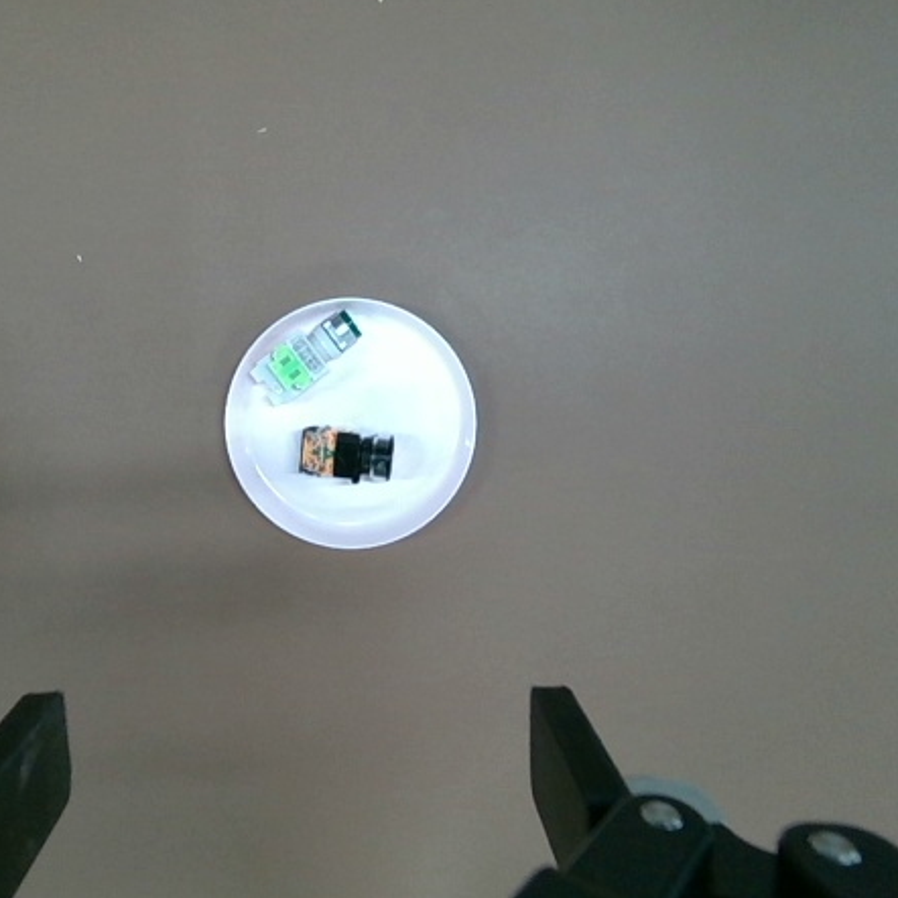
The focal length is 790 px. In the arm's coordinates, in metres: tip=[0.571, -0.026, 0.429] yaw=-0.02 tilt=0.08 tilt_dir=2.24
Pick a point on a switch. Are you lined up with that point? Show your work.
Switch: at (346, 456)
Spot straight below the gripper: (358, 469)
Offset right in the image ≈ -0.008 m
Offset up in the image ≈ 0.010 m
Image right, in the arm's axes = (cos(yaw), sin(yaw)) = (cos(-0.02), sin(-0.02)) = (1.000, -0.020)
Image up, in the arm's axes = (-sin(yaw), cos(yaw)) = (0.020, 1.000)
Move = offset right × image right + offset up × image up = -0.008 × (1.000, -0.020) + 0.010 × (0.020, 1.000) = (-0.008, 0.010) m
Goal = tip + move = (0.571, -0.026) + (-0.008, 0.010) = (0.563, -0.016) m
Length of the move = √((-0.008)² + 0.010²) = 0.013 m
Lined up (within 0.02 m)? 0.013 < 0.02, so yes
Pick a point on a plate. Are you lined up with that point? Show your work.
Plate: at (405, 376)
Spot straight below the gripper: (358, 469)
Offset right in the image ≈ 0.035 m
Offset up in the image ≈ 0.066 m
Image right, in the arm's axes = (cos(yaw), sin(yaw)) = (cos(-0.02), sin(-0.02)) = (1.000, -0.020)
Image up, in the arm's axes = (-sin(yaw), cos(yaw)) = (0.020, 1.000)
Move = offset right × image right + offset up × image up = 0.035 × (1.000, -0.020) + 0.066 × (0.020, 1.000) = (0.036, 0.065) m
Goal = tip + move = (0.571, -0.026) + (0.036, 0.065) = (0.607, 0.039) m
Length of the move = √(0.036² + 0.065²) = 0.074 m
Lined up (within 0.02 m)? 0.074 ≥ 0.02, so no
